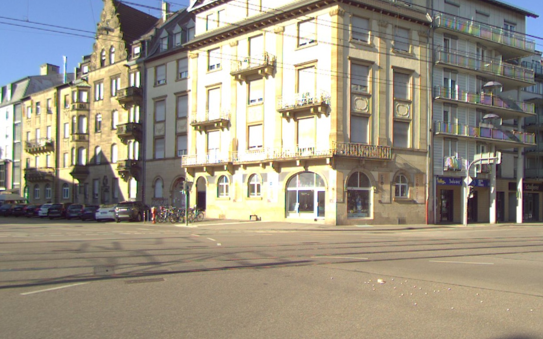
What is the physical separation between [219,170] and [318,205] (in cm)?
928

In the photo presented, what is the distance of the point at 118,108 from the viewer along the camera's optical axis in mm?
48509

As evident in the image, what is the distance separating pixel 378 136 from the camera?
3184 centimetres

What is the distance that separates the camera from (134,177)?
151ft

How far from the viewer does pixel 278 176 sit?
33.4 m

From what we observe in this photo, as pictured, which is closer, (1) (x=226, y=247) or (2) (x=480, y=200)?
(1) (x=226, y=247)

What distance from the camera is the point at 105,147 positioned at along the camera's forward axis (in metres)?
50.0

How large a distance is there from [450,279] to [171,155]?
37.0 m

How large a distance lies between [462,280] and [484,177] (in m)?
34.9

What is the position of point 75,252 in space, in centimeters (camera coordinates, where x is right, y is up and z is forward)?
(-484, -199, 1108)

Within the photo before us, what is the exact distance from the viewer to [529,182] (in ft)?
149

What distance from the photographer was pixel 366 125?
3161 cm

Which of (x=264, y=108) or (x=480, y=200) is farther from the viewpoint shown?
(x=480, y=200)

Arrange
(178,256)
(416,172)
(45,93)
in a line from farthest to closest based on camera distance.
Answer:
1. (45,93)
2. (416,172)
3. (178,256)

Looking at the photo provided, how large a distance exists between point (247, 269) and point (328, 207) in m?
22.3

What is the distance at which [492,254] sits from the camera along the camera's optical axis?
1068cm

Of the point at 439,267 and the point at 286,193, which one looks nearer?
the point at 439,267

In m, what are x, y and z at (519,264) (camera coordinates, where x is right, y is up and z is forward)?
(5.29, -1.95, 8.81)

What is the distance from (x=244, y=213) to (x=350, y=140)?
10.7 meters

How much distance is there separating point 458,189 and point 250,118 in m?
18.6

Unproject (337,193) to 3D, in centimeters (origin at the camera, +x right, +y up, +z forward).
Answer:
(463, -164, 3013)

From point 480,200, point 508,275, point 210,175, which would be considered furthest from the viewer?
point 480,200

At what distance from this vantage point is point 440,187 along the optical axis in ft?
151
